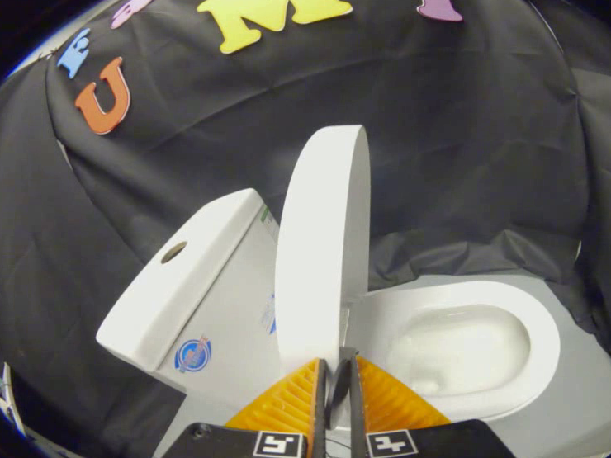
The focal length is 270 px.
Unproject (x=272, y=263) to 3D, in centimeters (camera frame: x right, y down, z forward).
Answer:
(-5.9, 6.8, 45.9)

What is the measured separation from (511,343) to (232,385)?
1.741 feet

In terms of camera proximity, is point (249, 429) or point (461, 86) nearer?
point (249, 429)

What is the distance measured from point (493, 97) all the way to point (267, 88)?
724mm

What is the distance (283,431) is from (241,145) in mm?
938

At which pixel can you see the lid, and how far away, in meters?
(324, 243), 0.134 meters

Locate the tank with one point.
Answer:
(216, 318)

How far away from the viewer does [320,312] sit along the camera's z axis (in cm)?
12.7

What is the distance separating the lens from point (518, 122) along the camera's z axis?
61.1cm

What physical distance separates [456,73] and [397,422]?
0.931 metres

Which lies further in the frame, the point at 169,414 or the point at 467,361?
the point at 169,414

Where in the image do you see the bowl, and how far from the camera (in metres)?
[464, 351], 0.475 metres

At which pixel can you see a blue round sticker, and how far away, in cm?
(192, 354), 24.8 cm

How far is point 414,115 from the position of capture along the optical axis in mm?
735

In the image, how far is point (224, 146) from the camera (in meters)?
0.882

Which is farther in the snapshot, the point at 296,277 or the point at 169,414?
the point at 169,414

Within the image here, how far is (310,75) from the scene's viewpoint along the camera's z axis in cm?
68.1

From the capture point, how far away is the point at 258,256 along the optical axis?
424 mm

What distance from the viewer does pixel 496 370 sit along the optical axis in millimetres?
373

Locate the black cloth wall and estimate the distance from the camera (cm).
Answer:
[464, 144], 76.2 cm

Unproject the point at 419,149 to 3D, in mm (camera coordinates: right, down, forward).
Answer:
(378, -322, 814)

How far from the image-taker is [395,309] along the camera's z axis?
18.69 inches
